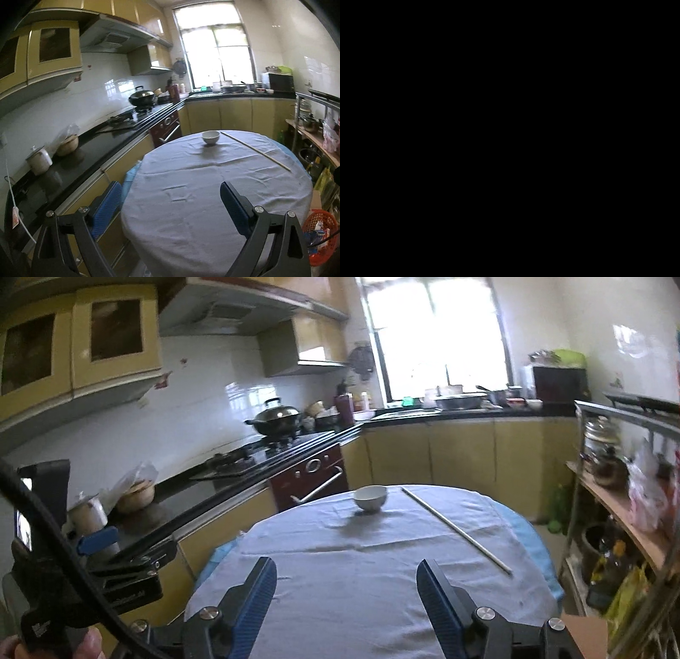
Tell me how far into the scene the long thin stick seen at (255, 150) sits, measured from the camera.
57.7 centimetres.
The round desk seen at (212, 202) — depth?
38.7 centimetres.
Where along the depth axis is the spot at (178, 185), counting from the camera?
50.4 centimetres.
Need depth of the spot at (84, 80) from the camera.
86.2 centimetres.
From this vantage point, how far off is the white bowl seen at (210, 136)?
75.5 centimetres.
